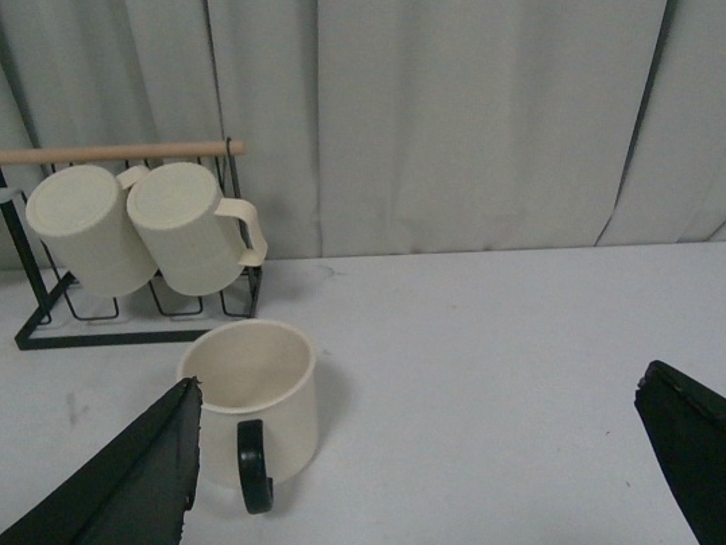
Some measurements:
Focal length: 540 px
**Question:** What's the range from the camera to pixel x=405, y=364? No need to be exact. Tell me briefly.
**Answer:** Estimated at 49 cm.

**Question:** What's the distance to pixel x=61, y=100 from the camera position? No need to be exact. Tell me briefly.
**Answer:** Its depth is about 51 cm.

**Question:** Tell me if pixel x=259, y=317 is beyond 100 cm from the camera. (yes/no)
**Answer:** No.

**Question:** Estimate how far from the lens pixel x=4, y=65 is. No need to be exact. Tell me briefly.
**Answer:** Estimated at 50 cm.

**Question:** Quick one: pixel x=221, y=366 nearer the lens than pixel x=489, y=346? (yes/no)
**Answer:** Yes.

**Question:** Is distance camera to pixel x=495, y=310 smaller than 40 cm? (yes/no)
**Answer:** No.

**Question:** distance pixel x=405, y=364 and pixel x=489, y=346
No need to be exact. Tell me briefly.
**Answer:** About 9 cm.

